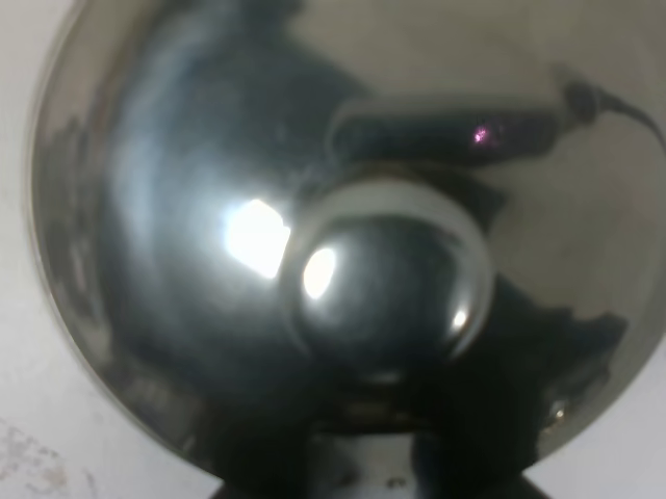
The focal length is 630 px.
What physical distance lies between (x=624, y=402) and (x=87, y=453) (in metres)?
0.149

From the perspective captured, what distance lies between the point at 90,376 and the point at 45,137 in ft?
0.204

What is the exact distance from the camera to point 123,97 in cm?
15.7

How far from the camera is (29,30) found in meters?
0.157

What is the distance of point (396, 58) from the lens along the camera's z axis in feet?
0.530

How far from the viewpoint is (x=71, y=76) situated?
15.8cm

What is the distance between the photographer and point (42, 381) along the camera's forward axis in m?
0.167

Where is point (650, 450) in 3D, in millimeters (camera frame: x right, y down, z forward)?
(91, 58, 185)

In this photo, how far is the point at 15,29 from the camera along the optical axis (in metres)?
0.157

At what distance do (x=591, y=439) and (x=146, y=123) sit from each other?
150 millimetres

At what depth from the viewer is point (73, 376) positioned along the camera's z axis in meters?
0.167

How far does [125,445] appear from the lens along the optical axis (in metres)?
0.172

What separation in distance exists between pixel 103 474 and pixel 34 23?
118mm

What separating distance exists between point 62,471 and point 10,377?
1.15 inches

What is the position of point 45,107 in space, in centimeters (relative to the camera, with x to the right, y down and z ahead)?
(-7.2, -3.6, 15.9)

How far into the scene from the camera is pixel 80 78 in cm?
15.8

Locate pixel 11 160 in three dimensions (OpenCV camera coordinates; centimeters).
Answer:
(-8.1, -2.3, 16.1)
